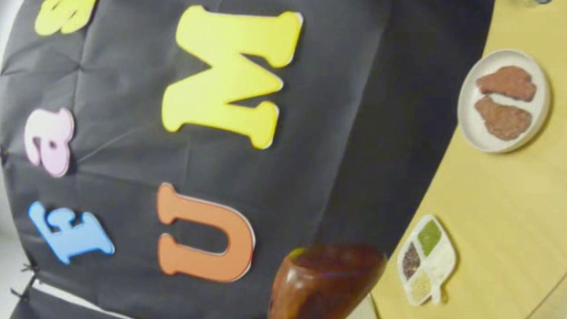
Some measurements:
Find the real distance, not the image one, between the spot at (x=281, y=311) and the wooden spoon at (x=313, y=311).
11 mm.
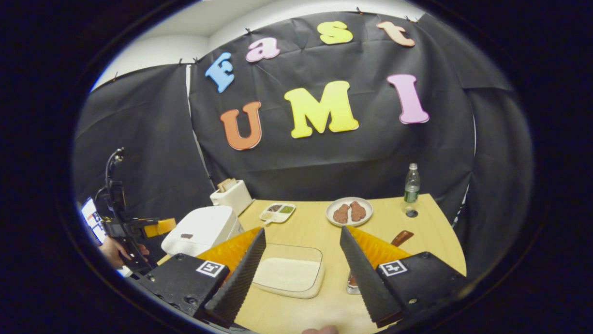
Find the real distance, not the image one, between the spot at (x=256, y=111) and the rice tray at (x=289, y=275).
916 mm.
